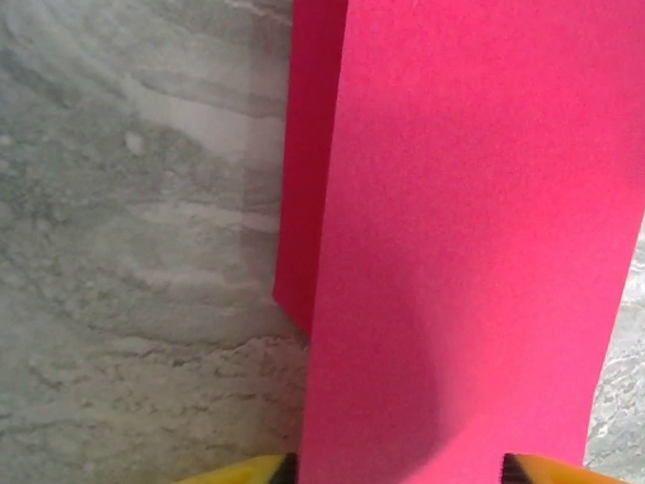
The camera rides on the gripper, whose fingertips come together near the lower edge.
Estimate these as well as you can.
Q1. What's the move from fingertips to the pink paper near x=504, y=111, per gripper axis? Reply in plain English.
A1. The three-part move needed to put the fingertips on the pink paper near x=504, y=111 is 1.8cm to the right, 6.3cm up and 2.5cm forward.

